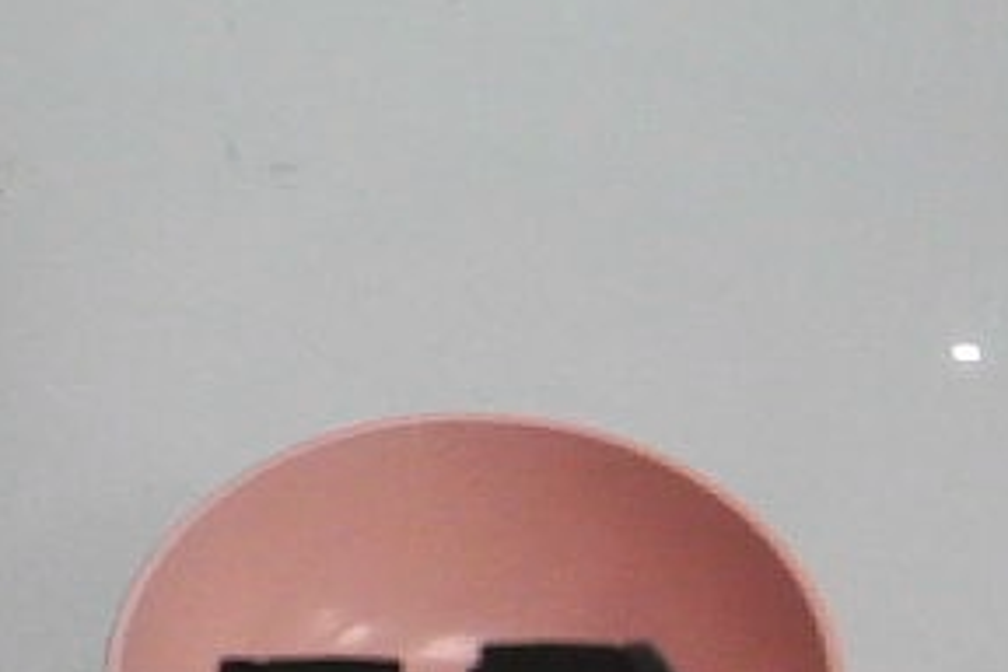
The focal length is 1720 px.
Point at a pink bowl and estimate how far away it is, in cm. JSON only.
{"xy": [421, 540], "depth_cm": 37.5}
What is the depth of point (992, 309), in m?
0.494
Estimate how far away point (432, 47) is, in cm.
62.9
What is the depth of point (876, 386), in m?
0.467
